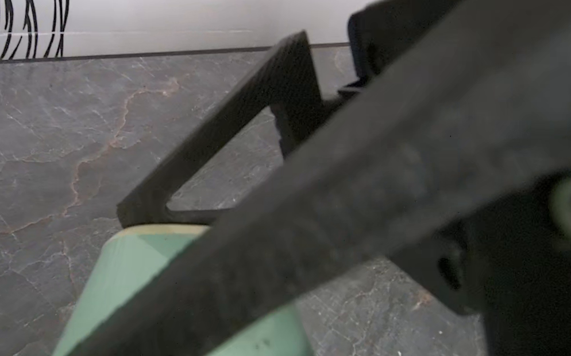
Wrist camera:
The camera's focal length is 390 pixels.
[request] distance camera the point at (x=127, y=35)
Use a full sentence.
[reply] The image puts the point at (x=127, y=35) at a depth of 414 mm.
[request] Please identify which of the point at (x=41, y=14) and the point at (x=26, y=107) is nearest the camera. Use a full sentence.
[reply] Of the point at (x=41, y=14) and the point at (x=26, y=107), the lower depth value goes to the point at (x=26, y=107).
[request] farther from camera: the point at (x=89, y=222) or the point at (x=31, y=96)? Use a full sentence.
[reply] Comparing how far the point at (x=89, y=222) and the point at (x=31, y=96) are from the camera, the farther is the point at (x=31, y=96).
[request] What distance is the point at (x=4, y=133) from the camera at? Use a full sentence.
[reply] Relative to the camera, the point at (x=4, y=133) sits at a depth of 249 mm.
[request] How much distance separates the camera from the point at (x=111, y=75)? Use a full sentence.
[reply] The distance between the camera and the point at (x=111, y=75) comes out to 352 mm.
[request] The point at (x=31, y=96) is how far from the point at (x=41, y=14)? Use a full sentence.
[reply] Taking depth into account, the point at (x=41, y=14) and the point at (x=31, y=96) are 100 mm apart.
